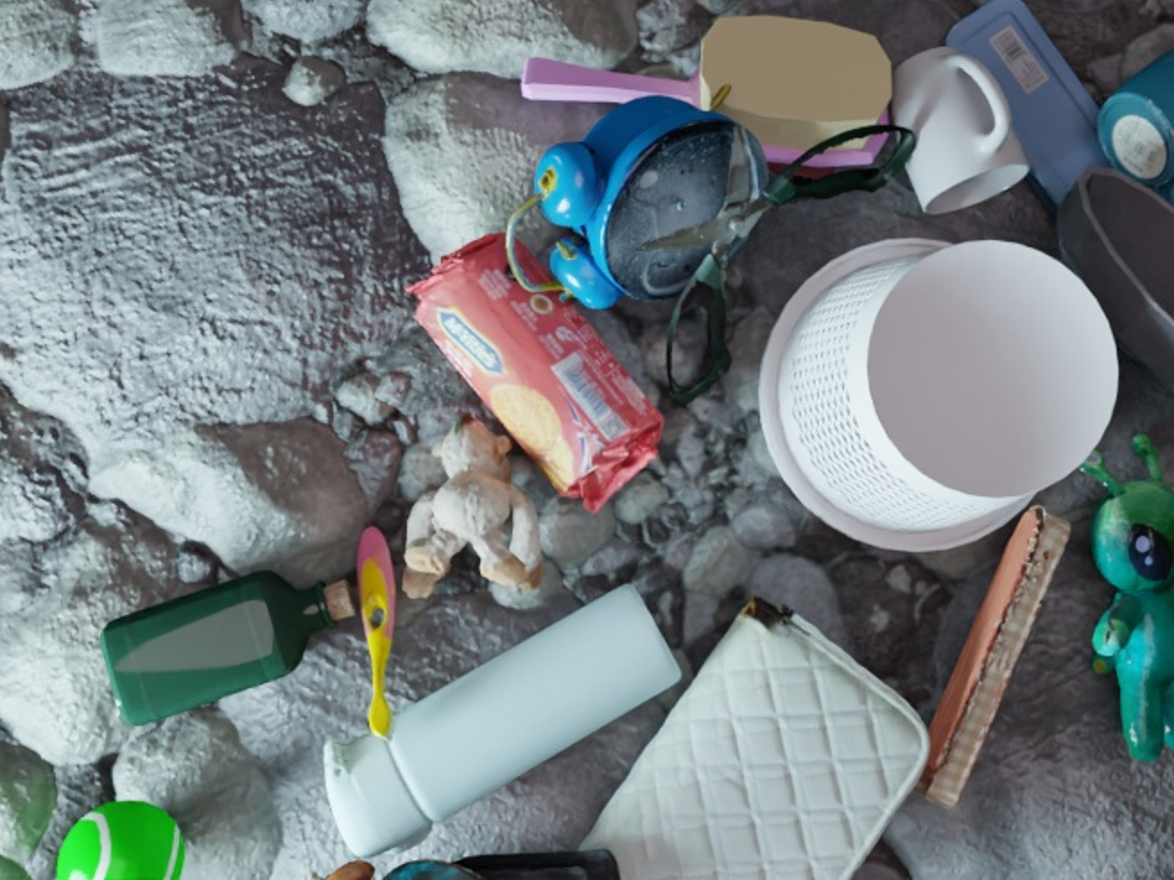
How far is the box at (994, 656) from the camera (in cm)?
98.4
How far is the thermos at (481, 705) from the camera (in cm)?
94.3
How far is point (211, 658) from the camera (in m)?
0.904
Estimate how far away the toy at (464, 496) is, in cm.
96.6
